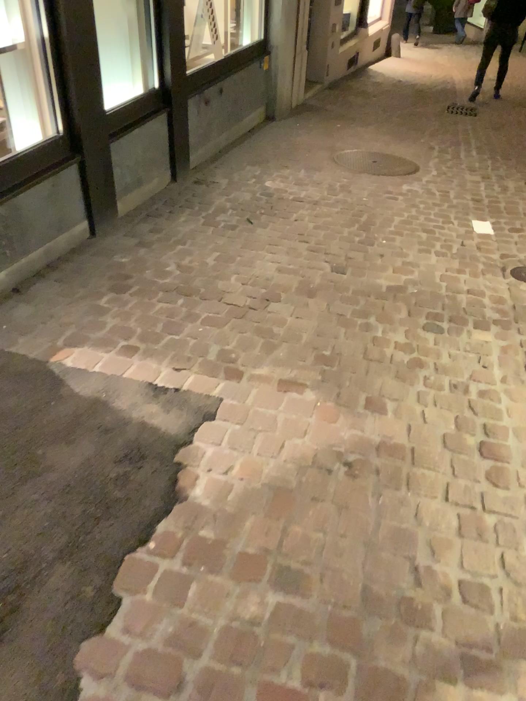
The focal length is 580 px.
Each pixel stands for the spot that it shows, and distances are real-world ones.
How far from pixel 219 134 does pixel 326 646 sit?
162 inches

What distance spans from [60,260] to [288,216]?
4.57 feet

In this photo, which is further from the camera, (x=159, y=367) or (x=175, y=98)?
(x=175, y=98)

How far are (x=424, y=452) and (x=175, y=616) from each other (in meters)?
0.93

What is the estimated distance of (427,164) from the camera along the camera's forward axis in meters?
4.77

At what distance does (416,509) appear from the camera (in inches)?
63.8

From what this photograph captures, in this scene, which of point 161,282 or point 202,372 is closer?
point 202,372

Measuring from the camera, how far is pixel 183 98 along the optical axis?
3.78m

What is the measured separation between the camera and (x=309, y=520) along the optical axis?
156cm

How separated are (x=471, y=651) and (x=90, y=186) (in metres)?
2.56

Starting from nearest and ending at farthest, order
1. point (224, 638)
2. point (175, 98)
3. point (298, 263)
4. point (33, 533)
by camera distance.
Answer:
point (224, 638)
point (33, 533)
point (298, 263)
point (175, 98)

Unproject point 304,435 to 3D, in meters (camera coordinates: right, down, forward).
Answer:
(0.13, 0.29, 1.85)

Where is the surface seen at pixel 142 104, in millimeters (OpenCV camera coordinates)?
(-695, -1390, 3369)

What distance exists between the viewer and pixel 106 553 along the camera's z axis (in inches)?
56.2

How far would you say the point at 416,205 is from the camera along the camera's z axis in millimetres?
3887

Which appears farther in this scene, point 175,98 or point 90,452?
point 175,98

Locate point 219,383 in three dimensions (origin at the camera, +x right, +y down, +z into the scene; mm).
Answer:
(-151, 143, 2043)

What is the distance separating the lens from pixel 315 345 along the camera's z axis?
231 cm

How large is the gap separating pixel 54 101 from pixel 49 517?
2008mm

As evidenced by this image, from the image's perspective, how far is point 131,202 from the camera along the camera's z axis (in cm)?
344

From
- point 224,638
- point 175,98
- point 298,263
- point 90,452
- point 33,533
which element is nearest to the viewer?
point 224,638

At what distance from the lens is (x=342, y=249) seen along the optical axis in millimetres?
3170

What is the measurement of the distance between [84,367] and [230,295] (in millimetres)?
789
